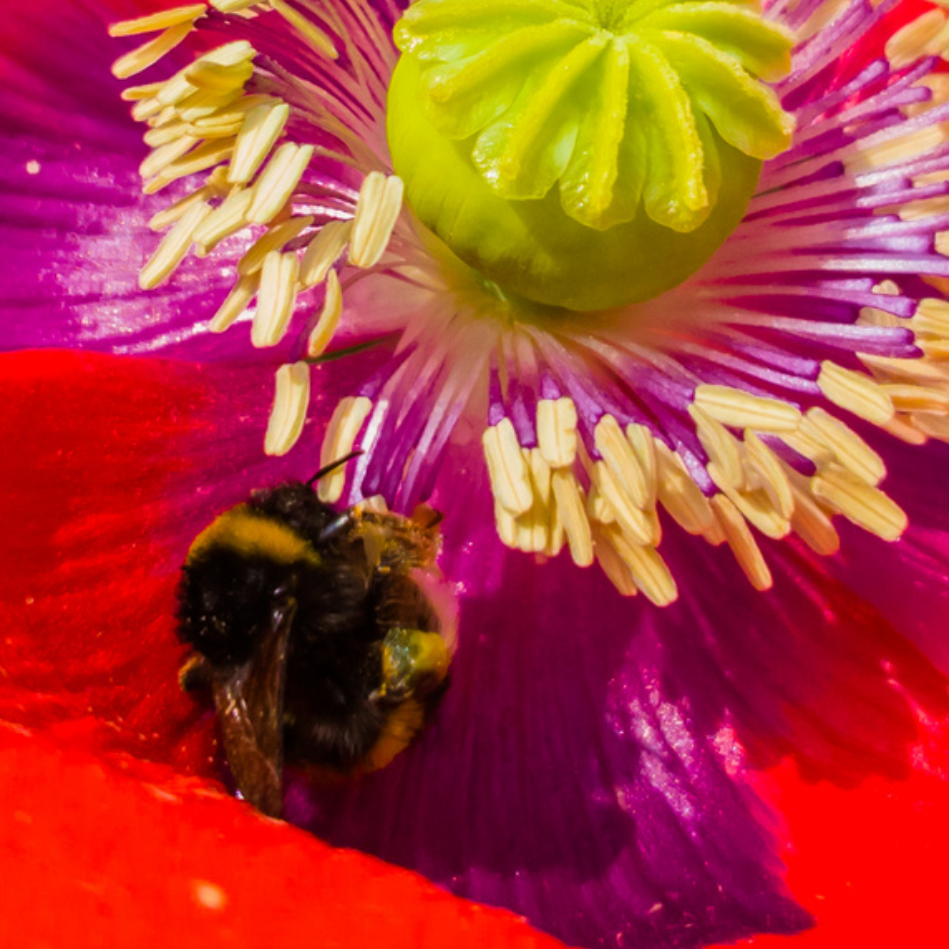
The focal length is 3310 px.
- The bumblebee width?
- 0.5 inches
